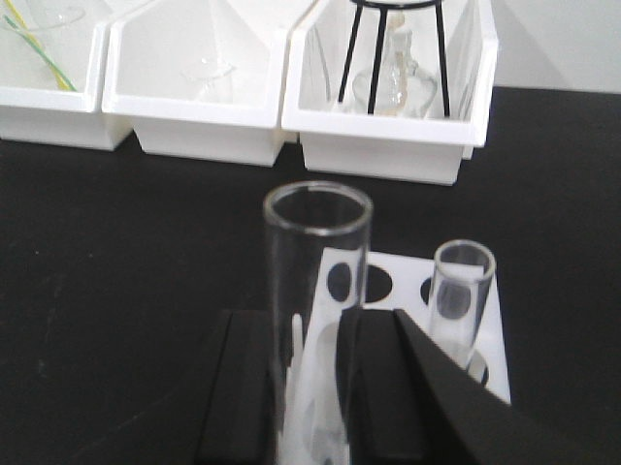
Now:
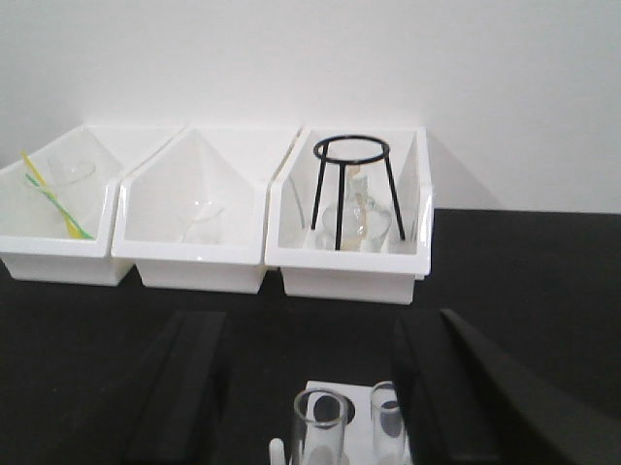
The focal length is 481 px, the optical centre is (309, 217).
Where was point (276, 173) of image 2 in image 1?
[298, 21]
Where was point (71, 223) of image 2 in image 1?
[60, 77]
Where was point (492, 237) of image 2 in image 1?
[554, 119]
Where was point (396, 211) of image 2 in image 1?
[442, 79]
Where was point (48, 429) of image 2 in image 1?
[25, 296]
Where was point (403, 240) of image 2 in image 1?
[447, 116]
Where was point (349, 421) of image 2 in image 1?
[384, 295]
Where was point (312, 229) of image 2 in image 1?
[340, 102]
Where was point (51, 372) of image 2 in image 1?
[34, 237]
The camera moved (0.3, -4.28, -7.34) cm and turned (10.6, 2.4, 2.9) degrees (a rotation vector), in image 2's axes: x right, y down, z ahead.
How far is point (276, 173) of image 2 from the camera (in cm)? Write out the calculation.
In image 1: (298, 21)
Lens distortion: small
With the camera's turn undone = (298, 21) rotated by (-10.6, -2.4, -2.9) degrees = (272, 119)
Parallax in y = 119 - 173 = -54 px
Pixels from centre = 119 - 217 = -98 px
Depth = (focal length * move down - pixels from centre * move ahead) / parallax = (481 * (-4.28) - (-98) * (-7.34)) / (-54) = (-2058.68 - 719.32) / (-54) = -2778 / (-54) = 51.4 cm
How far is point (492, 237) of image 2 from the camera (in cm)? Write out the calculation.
In image 1: (554, 119)
Lens distortion: small
With the camera's turn undone = (554, 119) rotated by (-10.6, -2.4, -2.9) degrees = (521, 199)
Parallax in y = 199 - 237 = -38 px
Pixels from centre = 199 - 217 = -18 px
Depth = (focal length * move down - pixels from centre * move ahead) / parallax = (481 * (-4.28) - (-18) * (-7.34)) / (-38) = (-2058.68 - 132.12) / (-38) = -2190.8 / (-38) = 57.7 cm
